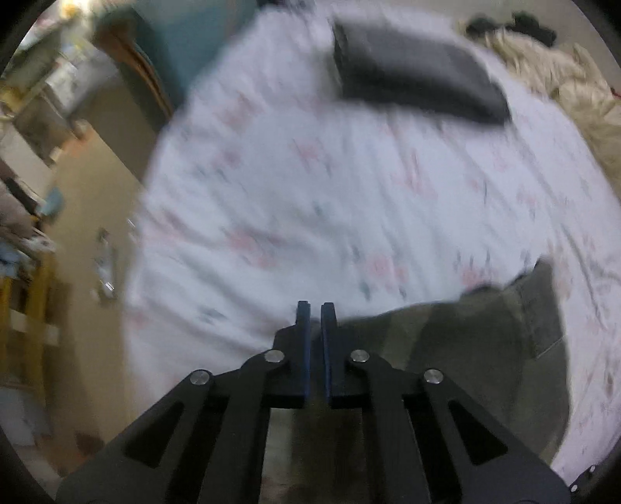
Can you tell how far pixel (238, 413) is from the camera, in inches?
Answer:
That's 2.0 inches.
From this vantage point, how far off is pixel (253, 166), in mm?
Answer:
It's 226 millimetres away.
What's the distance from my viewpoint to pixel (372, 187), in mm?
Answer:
That's 211 millimetres.
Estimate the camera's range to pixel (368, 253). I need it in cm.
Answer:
Close to 18.4 centimetres.
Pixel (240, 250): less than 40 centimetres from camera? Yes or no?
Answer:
Yes.
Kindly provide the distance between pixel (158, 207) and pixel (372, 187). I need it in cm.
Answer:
approx 21.3 centimetres
